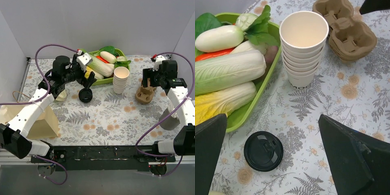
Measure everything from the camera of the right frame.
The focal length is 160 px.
**Question:** Need depth of the round black lid at (x=263, y=150) from the camera. Give it in millimetres. A rough figure will do.
**Answer:** 390 mm

**Question:** Looking at the picture, what's the actual width of the round black lid at (x=263, y=150) (millimetres)? A rough figure will do.
**Answer:** 97 mm

